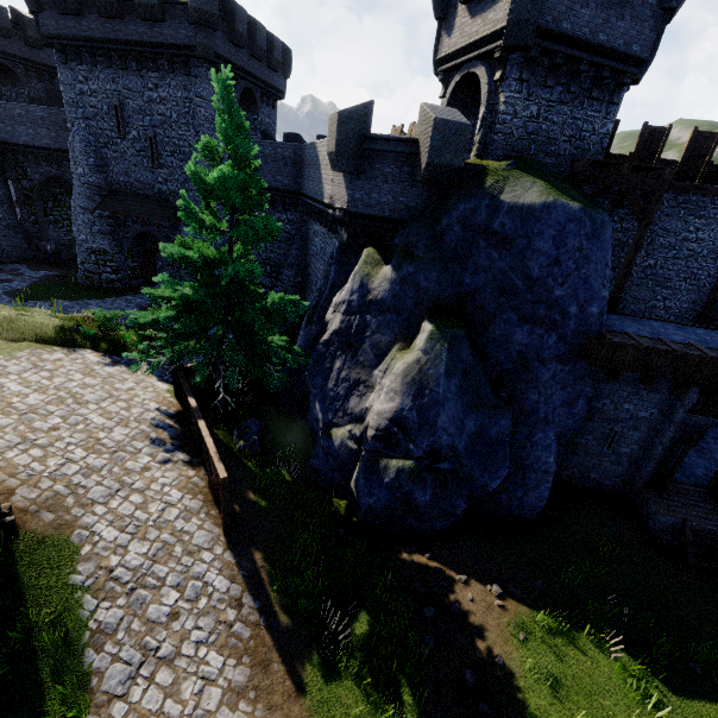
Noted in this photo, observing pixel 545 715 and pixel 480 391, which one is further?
pixel 480 391

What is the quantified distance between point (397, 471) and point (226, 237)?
20305mm

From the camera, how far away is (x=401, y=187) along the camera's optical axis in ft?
44.3

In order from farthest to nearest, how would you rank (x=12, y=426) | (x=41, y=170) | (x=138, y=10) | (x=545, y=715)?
1. (x=41, y=170)
2. (x=138, y=10)
3. (x=12, y=426)
4. (x=545, y=715)

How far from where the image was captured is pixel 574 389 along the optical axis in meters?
12.2

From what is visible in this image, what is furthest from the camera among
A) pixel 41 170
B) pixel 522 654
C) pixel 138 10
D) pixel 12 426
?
pixel 41 170

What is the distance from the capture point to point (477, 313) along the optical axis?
12.2 m

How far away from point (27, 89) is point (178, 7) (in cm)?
2045

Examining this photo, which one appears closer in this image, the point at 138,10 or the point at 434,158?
the point at 434,158

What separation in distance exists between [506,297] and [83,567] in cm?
1292

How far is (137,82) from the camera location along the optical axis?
74.9 feet

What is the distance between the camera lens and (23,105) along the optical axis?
27.9 metres

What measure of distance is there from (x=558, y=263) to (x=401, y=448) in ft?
24.6

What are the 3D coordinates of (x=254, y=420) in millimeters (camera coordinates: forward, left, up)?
(14560, 3945, -2359)

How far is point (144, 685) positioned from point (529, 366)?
12.1 meters

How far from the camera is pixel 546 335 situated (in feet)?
38.9

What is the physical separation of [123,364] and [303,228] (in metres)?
14.2

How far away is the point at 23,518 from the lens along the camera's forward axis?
835 cm

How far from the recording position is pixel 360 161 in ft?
45.2

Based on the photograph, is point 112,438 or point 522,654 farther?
point 112,438

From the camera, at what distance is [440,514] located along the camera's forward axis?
37.0ft

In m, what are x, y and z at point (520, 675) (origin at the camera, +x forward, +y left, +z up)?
(8.20, -3.58, -7.02)

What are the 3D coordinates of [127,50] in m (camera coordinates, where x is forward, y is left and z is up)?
(21.93, 12.89, 17.24)
